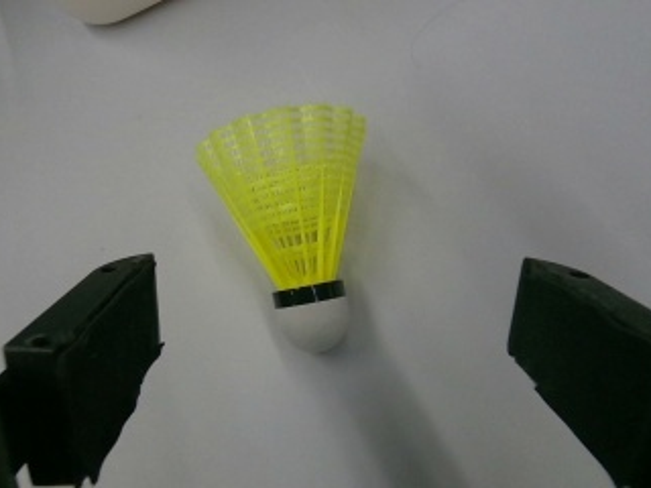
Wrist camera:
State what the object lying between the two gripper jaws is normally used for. Playing badminton
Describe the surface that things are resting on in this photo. It is a plain, smooth, whitish-grey surface.
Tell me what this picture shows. A yellow shuttlecock with a white tip and a black band lies on a pale surface between two dark gripper jaws, with part of an off-white object at the top left.
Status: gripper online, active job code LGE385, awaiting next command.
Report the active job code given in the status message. LGE385
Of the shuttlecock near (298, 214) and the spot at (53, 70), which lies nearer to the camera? The shuttlecock near (298, 214)
